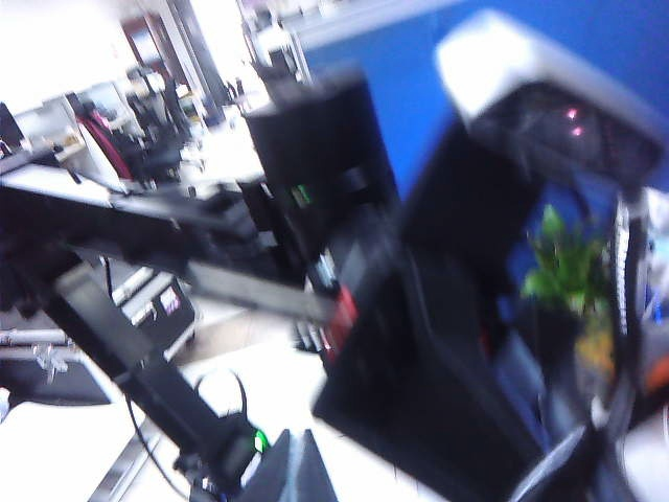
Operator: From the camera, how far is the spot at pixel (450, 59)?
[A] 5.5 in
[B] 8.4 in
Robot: [A]
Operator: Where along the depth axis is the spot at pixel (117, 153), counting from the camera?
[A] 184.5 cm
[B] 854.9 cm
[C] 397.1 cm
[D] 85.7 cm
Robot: [C]
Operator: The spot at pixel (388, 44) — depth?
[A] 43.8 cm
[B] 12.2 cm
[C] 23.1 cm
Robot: [A]
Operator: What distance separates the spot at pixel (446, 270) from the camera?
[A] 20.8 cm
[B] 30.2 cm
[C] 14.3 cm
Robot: [C]
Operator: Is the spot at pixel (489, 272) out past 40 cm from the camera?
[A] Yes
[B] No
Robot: [B]
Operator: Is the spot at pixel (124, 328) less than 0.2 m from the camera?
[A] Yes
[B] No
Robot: [B]
